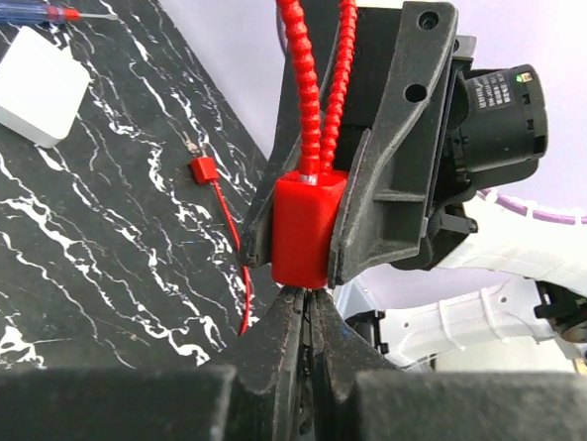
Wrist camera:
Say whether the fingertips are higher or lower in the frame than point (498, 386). higher
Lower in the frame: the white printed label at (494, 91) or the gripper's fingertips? the gripper's fingertips
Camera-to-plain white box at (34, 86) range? 39.4 centimeters
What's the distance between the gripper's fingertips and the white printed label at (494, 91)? 17.1 centimeters
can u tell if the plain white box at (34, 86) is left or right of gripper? left
